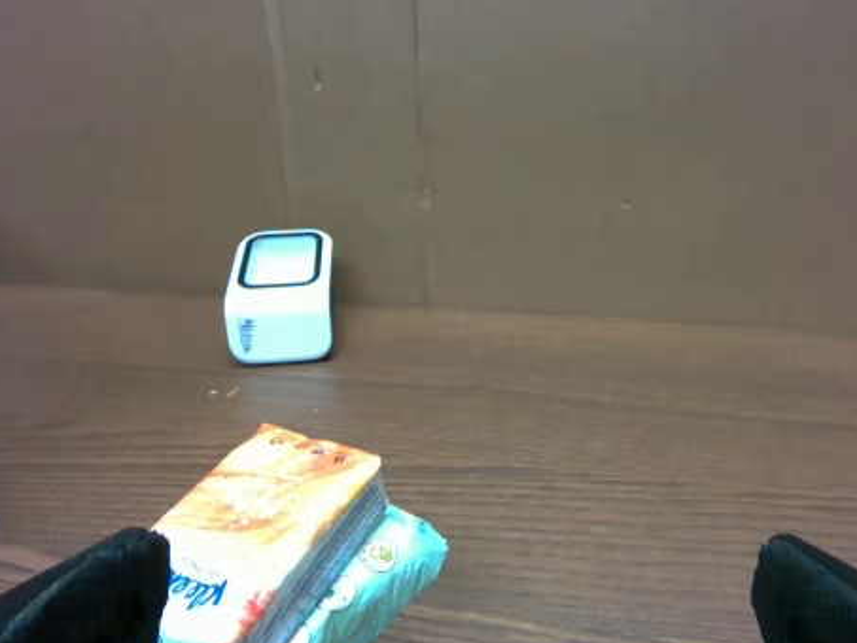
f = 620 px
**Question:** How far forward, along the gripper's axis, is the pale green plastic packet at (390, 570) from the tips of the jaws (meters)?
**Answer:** 0.076

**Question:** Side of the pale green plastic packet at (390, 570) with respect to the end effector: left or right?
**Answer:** left

